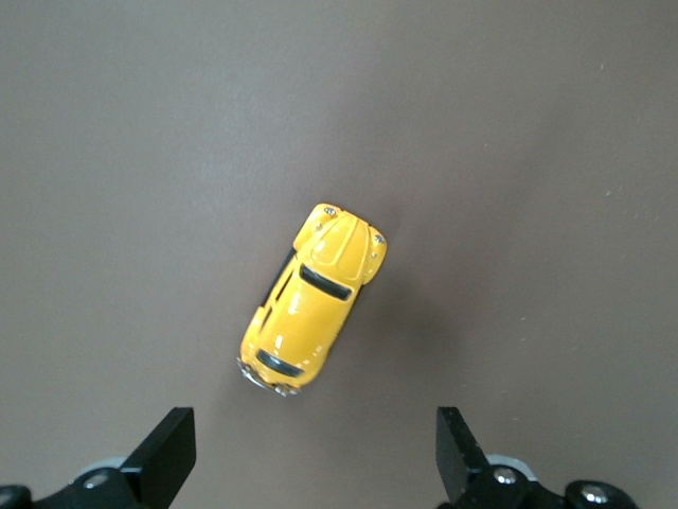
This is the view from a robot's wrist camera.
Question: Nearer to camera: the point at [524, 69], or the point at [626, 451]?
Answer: the point at [524, 69]

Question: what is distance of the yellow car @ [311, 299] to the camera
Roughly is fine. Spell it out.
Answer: twenty-one centimetres

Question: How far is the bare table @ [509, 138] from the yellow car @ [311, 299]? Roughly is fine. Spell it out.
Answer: fifteen centimetres

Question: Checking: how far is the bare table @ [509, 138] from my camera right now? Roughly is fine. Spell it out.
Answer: twenty-four centimetres

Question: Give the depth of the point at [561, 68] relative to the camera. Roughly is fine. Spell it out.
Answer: twenty-three centimetres

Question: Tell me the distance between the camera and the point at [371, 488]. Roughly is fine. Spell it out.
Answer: twenty-six centimetres

